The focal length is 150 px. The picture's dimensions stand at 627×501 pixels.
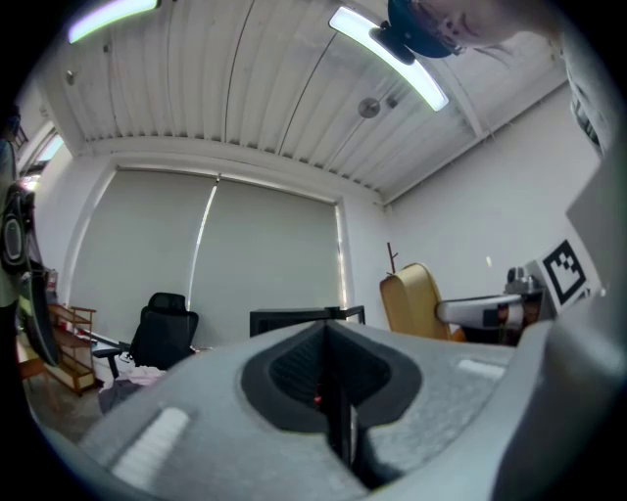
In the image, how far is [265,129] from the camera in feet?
4.432

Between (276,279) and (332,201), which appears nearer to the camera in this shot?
(276,279)

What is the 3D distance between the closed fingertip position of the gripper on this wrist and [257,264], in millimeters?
1516

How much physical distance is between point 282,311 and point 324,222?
1.628 metres

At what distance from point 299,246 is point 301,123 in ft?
4.659

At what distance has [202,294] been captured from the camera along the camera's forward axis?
115.2 centimetres

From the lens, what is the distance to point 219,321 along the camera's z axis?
45.22 inches

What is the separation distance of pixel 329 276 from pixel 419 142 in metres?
2.165

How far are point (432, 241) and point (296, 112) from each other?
238.0 cm

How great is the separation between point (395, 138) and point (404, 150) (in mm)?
253

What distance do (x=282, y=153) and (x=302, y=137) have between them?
345 millimetres

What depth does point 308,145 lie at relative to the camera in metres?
1.621

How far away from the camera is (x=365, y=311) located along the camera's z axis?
1644 millimetres

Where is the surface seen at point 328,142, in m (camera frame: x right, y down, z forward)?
(0.137, -1.316, 1.584)

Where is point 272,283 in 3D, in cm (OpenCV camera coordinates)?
(-46.9, 36.1, 149.3)

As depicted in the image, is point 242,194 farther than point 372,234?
No

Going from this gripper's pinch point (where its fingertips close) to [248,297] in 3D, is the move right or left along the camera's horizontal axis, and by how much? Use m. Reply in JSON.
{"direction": "left", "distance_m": 0.689}

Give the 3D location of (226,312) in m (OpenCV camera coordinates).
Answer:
(-0.856, 0.602, 1.204)

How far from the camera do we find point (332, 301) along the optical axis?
1.725 m

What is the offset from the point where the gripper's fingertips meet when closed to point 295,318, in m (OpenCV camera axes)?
(-0.100, 0.238, 0.470)

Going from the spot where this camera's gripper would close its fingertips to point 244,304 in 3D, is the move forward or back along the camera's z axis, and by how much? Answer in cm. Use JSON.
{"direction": "forward", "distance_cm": 118.9}

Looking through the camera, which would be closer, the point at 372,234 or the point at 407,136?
the point at 407,136

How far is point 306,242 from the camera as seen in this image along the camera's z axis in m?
1.827

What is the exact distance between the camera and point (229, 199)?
5.075ft

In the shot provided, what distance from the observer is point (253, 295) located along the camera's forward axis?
1.369 m
